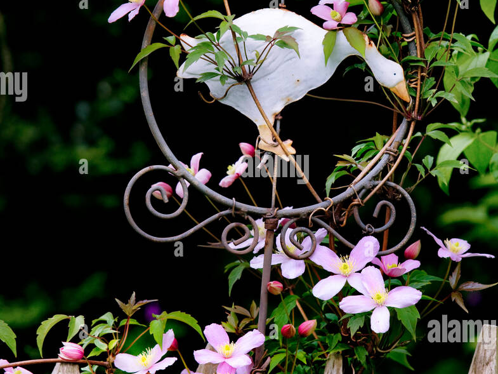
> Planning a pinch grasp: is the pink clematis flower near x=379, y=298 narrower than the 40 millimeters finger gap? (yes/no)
no
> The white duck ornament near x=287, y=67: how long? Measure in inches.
6 inches
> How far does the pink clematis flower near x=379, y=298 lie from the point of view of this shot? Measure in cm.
83 centimeters
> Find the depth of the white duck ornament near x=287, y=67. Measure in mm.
858 millimeters
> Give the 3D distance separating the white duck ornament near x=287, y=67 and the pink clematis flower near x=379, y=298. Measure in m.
0.18 meters
